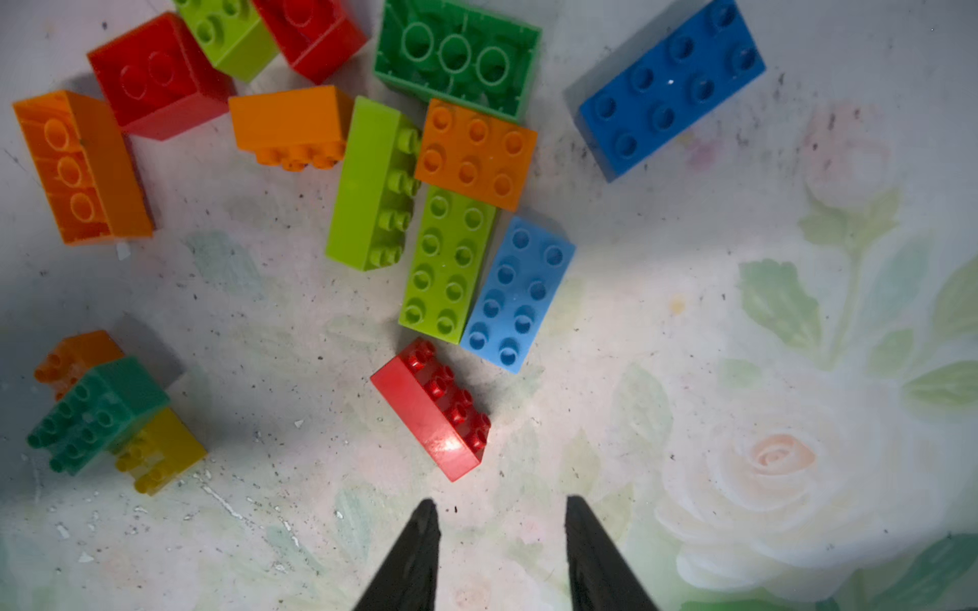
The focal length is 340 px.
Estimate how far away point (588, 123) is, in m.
0.14
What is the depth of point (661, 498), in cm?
19.4
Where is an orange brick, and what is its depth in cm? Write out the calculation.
Location: (477, 151)
Endpoints: (422, 139), (527, 172)
Size in pixels = √((527 − 422)² + (172 − 139)²) = 110 px
Real size ≈ 4.7 cm
Depth = focal length × real size / size in pixels = 340 × 4.7 / 110 = 14.5 cm
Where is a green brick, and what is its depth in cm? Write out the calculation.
Location: (456, 54)
Endpoints: (379, 36), (533, 73)
Size in pixels = √((533 − 379)² + (73 − 36)²) = 158 px
Real size ≈ 6.5 cm
Depth = focal length × real size / size in pixels = 340 × 6.5 / 158 = 14.0 cm
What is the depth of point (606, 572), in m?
0.07
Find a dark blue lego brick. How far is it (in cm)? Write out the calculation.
Location: (704, 62)
Endpoints: (643, 55), (694, 121)
Size in pixels = √((694 − 643)² + (121 − 55)²) = 83 px
Real size ≈ 3.2 cm
Depth = focal length × real size / size in pixels = 340 × 3.2 / 83 = 13.1 cm
